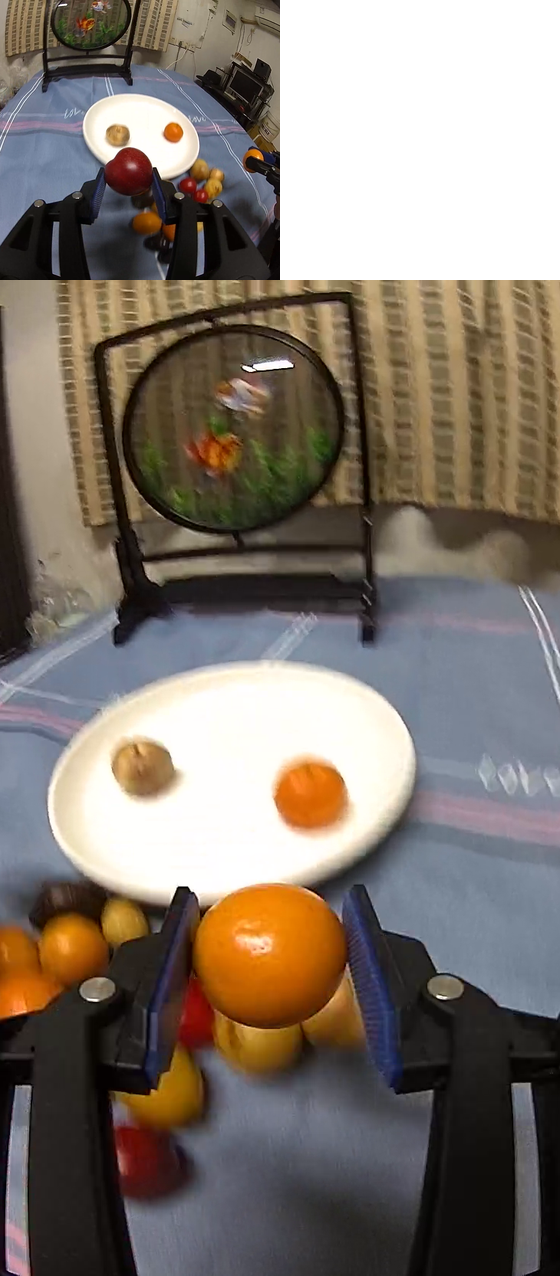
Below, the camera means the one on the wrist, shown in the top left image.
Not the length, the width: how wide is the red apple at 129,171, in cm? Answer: Approx. 4.0 cm.
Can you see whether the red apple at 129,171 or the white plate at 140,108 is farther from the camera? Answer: The white plate.
